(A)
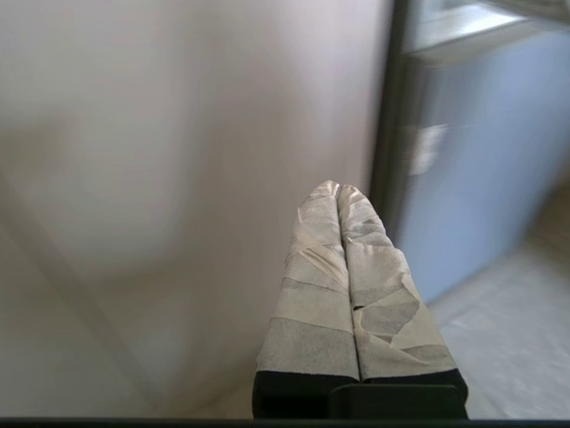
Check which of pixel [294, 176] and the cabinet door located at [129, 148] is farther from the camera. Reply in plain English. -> Pixel [294, 176] is farther.
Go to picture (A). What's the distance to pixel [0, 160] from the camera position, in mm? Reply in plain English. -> Pixel [0, 160] sits about 406 millimeters away.
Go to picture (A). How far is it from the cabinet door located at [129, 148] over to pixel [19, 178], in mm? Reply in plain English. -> Roughly 115 millimeters.
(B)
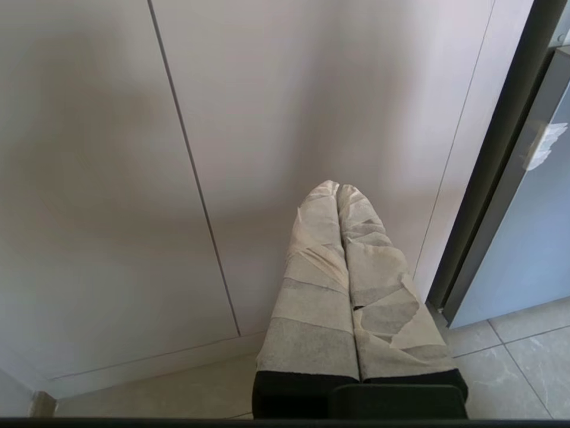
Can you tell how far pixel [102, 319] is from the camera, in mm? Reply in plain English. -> Roughly 789 millimeters.
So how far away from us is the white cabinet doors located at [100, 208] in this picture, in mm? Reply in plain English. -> Maybe 609 millimeters.
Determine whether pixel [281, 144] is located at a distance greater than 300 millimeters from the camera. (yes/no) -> yes
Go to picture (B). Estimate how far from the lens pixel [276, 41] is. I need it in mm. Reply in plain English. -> 501 millimeters from the camera.
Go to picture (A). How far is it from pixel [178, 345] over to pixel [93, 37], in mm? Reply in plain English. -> The distance is about 573 millimeters.
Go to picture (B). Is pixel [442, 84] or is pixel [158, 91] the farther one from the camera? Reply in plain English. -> Pixel [442, 84], I'd say.
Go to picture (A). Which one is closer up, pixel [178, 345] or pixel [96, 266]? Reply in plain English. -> Pixel [96, 266] is nearer.
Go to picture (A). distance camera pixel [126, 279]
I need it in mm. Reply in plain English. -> Around 592 millimeters.
